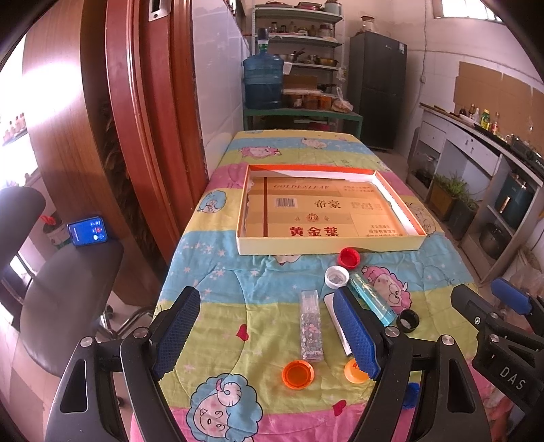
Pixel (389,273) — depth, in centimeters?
25.7 centimeters, roughly.
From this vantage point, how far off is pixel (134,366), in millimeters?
It's 49 millimeters away.
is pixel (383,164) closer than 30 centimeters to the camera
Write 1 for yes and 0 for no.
0
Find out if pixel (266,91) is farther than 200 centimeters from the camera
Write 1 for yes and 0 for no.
0
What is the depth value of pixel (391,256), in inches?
Its depth is about 11.1 inches.
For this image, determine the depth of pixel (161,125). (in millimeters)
Somewhere near 294 millimeters.
